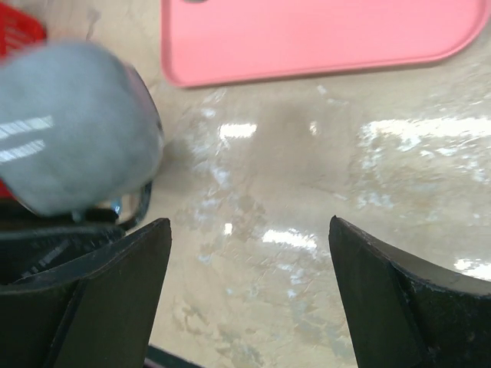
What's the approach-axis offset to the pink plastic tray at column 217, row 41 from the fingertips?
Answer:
Roughly 244 millimeters.
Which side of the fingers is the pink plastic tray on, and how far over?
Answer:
Left by 35 millimeters.
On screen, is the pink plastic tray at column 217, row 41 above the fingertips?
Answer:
Yes.
